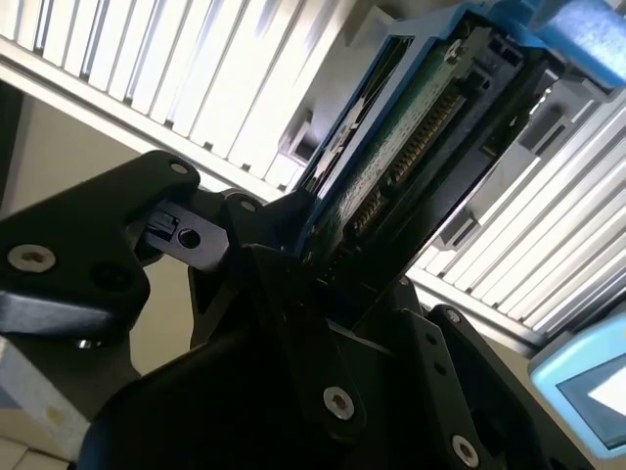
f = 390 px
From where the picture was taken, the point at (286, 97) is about 34.5 cm away.
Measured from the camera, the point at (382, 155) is 10.6 cm away.
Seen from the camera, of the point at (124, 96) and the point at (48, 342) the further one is the point at (124, 96).
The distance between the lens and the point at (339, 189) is 12.3 cm.
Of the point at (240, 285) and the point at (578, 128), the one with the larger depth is the point at (578, 128).
